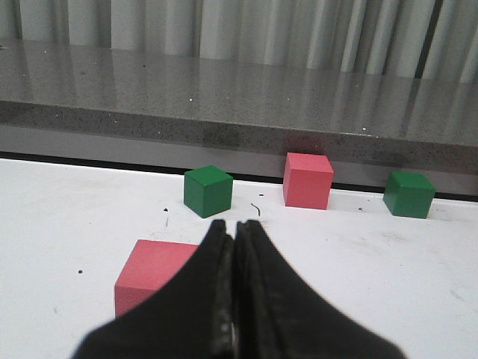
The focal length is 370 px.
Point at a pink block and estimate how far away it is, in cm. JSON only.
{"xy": [309, 172], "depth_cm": 50.5}
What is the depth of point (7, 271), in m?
0.36
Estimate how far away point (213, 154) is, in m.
0.58
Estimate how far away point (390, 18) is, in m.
1.09
